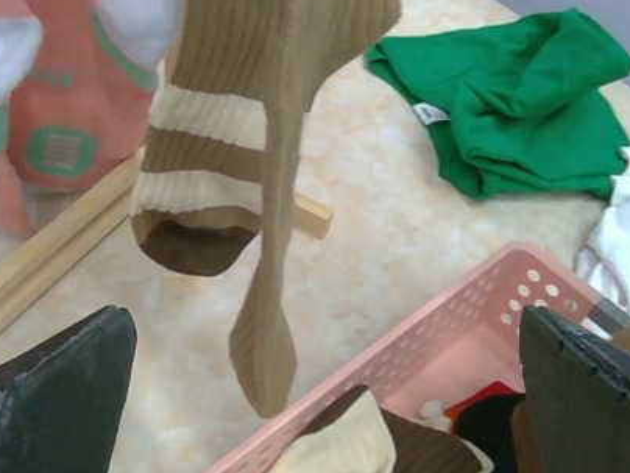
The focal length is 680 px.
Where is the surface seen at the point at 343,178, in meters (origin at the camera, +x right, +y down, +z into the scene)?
(0.025, -0.049, 0.575)

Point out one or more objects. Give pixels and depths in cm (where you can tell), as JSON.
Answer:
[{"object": "pink-teal sock", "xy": [50, 16]}, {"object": "brown-cream striped sock", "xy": [230, 66], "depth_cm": 23.1}]

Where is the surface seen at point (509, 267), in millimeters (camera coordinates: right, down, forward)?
(128, 21, 443)

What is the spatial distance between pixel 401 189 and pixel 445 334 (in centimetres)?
16.8

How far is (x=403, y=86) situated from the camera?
2.209 feet

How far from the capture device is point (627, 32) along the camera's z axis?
79.4 centimetres

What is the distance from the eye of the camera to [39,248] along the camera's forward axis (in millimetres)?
438

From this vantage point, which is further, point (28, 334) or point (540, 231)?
point (540, 231)

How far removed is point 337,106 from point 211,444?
35.0 centimetres

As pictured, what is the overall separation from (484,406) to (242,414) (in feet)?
0.498

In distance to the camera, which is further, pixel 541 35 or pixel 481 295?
pixel 541 35

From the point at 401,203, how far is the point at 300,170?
3.55 inches

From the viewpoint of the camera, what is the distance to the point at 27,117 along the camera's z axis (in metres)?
0.457

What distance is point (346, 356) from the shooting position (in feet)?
1.507

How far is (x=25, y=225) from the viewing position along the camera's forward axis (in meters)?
0.476

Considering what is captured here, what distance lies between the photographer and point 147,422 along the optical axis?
1.340ft

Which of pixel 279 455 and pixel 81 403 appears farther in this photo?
pixel 279 455

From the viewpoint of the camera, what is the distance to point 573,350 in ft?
0.388
